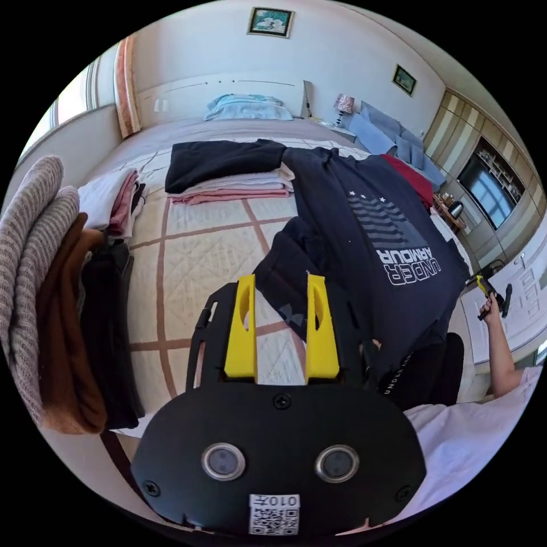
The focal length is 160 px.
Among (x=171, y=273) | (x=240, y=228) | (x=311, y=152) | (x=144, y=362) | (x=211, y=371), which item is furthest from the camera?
(x=311, y=152)

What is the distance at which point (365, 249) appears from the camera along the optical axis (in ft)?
0.954

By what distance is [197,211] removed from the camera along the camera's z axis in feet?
0.953

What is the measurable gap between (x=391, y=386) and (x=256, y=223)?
480 mm

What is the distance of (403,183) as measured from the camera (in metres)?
0.452

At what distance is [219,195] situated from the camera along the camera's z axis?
0.306m

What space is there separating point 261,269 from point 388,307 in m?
0.235

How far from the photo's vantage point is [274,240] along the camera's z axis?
246 millimetres

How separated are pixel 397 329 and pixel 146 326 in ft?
1.366

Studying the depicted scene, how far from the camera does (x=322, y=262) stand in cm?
23.1

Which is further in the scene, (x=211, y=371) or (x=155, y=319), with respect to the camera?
(x=155, y=319)

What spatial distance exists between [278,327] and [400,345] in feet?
0.812

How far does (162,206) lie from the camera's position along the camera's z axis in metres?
0.291

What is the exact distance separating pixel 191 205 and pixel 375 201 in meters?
0.501

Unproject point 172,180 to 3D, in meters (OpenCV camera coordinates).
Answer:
(-0.207, -0.200, 0.248)

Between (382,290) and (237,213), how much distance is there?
31.4 cm

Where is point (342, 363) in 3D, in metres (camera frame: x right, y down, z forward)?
(0.030, 0.038, 0.063)

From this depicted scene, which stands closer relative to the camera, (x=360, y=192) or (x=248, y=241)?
(x=248, y=241)

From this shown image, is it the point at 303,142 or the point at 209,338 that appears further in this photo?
the point at 303,142

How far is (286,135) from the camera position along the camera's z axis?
661 millimetres

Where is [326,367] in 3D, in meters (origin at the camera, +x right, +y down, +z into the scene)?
(0.023, 0.039, 0.062)

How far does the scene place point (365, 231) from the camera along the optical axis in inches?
12.56

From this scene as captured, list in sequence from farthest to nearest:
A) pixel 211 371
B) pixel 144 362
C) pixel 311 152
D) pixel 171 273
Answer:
pixel 311 152 → pixel 171 273 → pixel 144 362 → pixel 211 371
